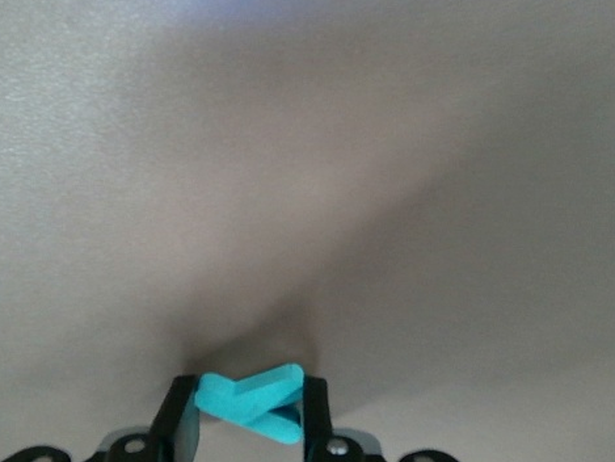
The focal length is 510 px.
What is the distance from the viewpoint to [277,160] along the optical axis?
0.138 meters

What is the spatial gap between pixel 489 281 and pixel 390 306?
31 millimetres

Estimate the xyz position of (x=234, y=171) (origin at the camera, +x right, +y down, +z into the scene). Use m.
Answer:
(-0.020, -0.016, 0.138)

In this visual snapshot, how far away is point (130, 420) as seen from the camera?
16.1cm

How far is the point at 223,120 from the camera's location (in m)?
0.134

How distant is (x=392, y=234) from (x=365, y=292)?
1.9 cm

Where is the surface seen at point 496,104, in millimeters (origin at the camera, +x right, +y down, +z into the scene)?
(51, -34, 138)

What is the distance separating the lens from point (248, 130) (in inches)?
5.32

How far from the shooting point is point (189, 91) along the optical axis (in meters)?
0.131

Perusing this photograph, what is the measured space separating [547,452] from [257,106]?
0.495ft

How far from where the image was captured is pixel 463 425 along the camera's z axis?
0.171 m

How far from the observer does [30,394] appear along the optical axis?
0.156 m

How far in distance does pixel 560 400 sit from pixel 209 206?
131 mm

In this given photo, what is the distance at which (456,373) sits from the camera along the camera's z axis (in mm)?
164

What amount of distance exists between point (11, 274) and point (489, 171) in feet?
0.460

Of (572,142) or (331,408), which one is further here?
(331,408)

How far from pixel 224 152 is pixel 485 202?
75 millimetres

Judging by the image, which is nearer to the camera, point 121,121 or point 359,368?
point 121,121

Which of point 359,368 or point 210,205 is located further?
point 359,368

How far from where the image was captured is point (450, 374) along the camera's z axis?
16.4 centimetres

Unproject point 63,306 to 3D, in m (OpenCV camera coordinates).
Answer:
(-0.072, 0.022, 0.147)
